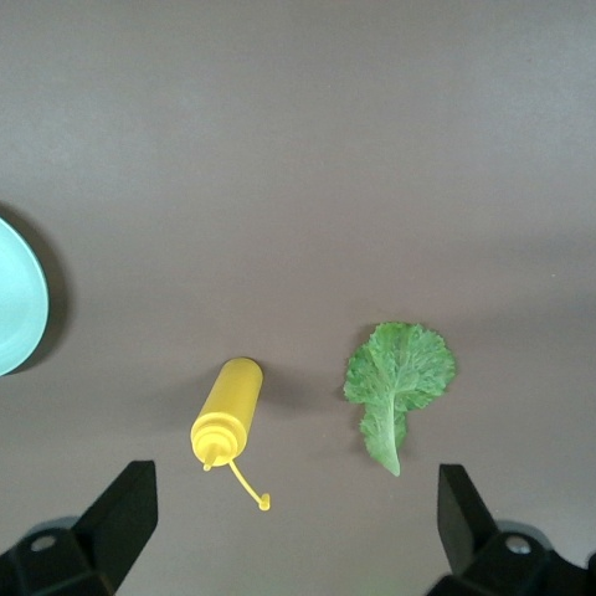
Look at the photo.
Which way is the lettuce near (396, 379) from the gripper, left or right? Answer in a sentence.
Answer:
Aligning the TCP with the lettuce near (396, 379) requires a shift to the right.
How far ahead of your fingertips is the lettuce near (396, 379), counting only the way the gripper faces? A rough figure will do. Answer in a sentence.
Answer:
In the pointing direction, the distance still to close between the jaws and the lettuce near (396, 379) is 0.35 metres.
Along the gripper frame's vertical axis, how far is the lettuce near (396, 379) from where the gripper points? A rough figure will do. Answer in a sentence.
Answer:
The gripper's vertical error to the lettuce near (396, 379), expressed in its own frame, is 0.07 metres down.
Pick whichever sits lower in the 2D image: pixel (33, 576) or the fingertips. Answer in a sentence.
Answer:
Pixel (33, 576) is lower in the 2D image.
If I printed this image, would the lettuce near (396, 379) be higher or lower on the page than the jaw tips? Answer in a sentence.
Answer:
The lettuce near (396, 379) is higher in the image.
